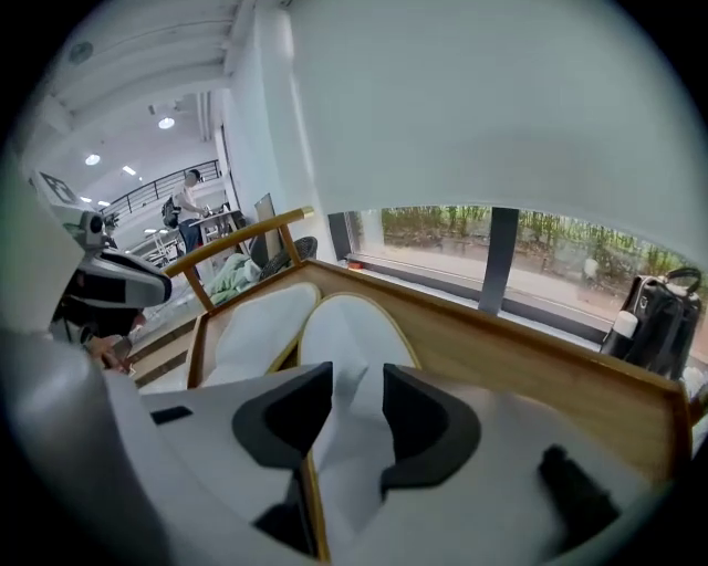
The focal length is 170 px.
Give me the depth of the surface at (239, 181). Approximately 195.5 cm.
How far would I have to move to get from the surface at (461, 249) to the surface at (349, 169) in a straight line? Approximately 63.0 cm.
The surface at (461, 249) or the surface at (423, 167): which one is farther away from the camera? The surface at (461, 249).
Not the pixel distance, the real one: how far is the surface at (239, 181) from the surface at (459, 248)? Approximately 288.7 cm.
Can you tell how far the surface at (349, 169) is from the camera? Approximately 66.4 cm.
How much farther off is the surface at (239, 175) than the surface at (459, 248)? Approximately 109.5 cm.
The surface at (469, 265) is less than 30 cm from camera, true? Nope.
